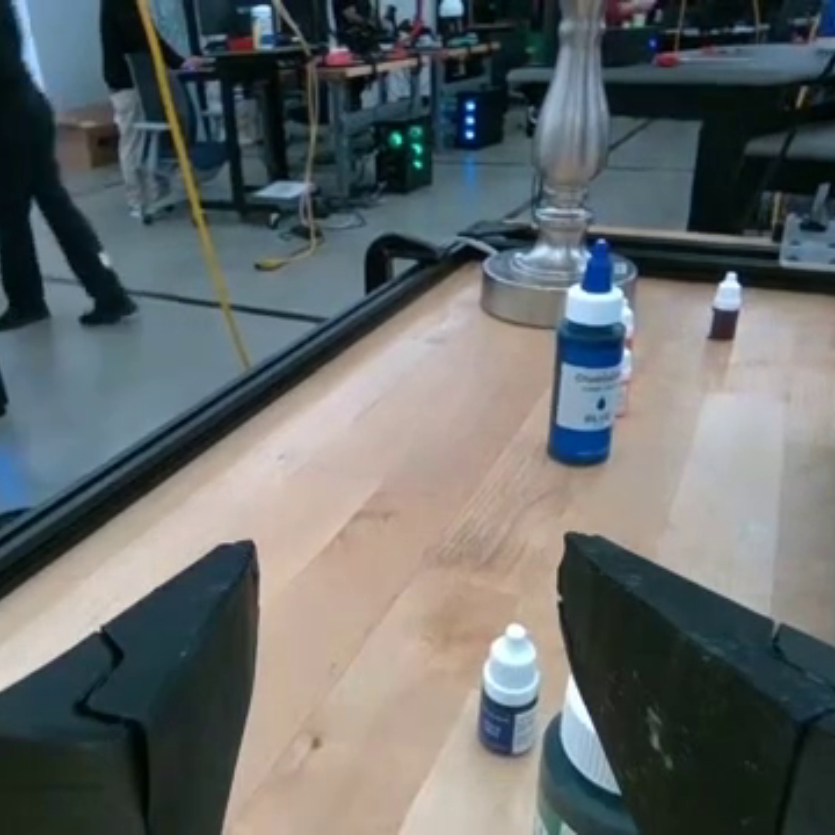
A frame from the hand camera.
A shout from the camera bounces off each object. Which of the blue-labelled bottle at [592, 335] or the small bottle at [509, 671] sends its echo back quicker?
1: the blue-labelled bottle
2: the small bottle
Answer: 2
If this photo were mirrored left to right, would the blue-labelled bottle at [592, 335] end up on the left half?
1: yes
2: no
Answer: 1
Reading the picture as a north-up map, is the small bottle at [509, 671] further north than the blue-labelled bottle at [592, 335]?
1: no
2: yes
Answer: 1
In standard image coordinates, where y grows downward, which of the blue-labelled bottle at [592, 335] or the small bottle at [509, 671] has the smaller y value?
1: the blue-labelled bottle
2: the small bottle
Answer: 1
